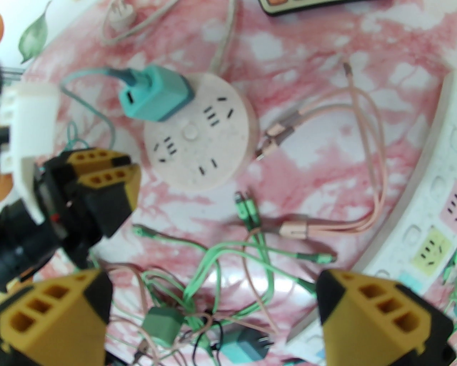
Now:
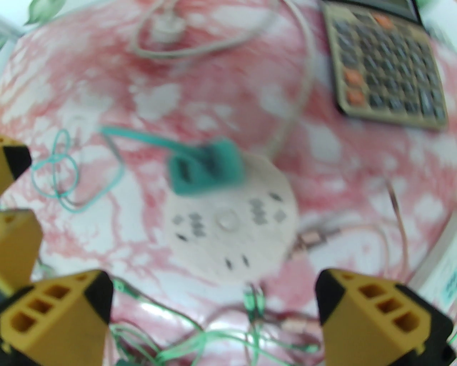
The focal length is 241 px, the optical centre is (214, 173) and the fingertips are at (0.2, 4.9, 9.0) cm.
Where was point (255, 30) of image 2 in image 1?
out of view
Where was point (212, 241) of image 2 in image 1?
[183, 154]
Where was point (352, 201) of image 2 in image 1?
[310, 85]
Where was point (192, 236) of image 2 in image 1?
[169, 156]
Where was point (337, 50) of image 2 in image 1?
out of view
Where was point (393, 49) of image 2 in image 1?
out of view
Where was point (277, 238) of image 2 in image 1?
[233, 133]
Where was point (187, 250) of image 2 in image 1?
[169, 170]
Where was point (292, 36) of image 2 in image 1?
out of view
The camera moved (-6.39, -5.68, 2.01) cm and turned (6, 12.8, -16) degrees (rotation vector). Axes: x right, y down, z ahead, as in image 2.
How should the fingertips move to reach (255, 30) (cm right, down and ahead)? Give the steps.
Match in image 1: out of view, so can't triangulate
Depth by eye ~ 20.7 cm
Right of the camera ~ 4.2 cm
Down from the camera ~ -14.6 cm
From the fingertips = (right, down, depth) - fingertips = (4.2, -14.6, 20.7) - (0.2, 4.9, 9.0) = (4.0, -19.5, 11.7) cm
Between the fingers? no
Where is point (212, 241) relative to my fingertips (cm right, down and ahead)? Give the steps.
Match in image 1: (183, 154)
Lens distortion: small
Corrected for the turn = (183, 154) rotated by (-6, -12.8, 16) degrees = (130, 163)
Shift in x = 130 - 212 = -82 px
Pixels from centre = 130 - 214 = -84 px
Depth = (focal length * move right - pixels from centre * move ahead) / shift = (241 * (-6.39) - (-84) * 2.01) / (-82) = (-1539.99 - (-168.84)) / (-82) = -1371.15 / (-82) = 16.7 cm
Right of the camera ~ -0.1 cm
Down from the camera ~ 4.9 cm
From the fingertips = (right, down, depth) - fingertips = (-0.1, 4.9, 16.7) - (0.2, 4.9, 9.0) = (-0.3, 0.0, 7.7) cm
Between the fingers? no
